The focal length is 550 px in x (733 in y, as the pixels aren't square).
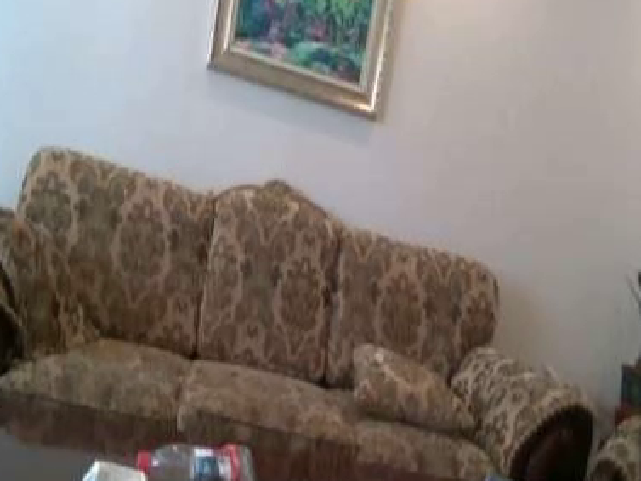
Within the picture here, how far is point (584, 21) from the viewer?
2.98 metres

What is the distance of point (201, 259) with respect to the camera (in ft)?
7.82

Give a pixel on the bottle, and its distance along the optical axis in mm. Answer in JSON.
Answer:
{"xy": [198, 471], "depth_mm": 1048}

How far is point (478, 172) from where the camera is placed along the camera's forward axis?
291.5cm

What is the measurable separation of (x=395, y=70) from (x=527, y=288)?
111.6 centimetres

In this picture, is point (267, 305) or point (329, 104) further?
point (329, 104)

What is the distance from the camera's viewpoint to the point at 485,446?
2034mm

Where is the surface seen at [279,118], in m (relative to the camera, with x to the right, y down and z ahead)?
(-0.199, -0.442, 2.755)

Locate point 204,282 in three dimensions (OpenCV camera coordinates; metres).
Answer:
(-0.494, 0.140, 2.367)

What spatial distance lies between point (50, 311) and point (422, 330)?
4.991ft

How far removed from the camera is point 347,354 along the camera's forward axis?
2419 mm

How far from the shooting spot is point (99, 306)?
2234mm

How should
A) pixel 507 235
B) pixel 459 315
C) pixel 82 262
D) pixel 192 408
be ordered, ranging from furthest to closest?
pixel 507 235 > pixel 459 315 > pixel 82 262 > pixel 192 408

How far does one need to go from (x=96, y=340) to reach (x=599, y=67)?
8.830ft

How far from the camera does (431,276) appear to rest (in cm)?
254.7

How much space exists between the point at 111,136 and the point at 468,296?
1.75 m

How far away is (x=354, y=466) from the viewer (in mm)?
1383

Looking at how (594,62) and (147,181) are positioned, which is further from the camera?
(594,62)
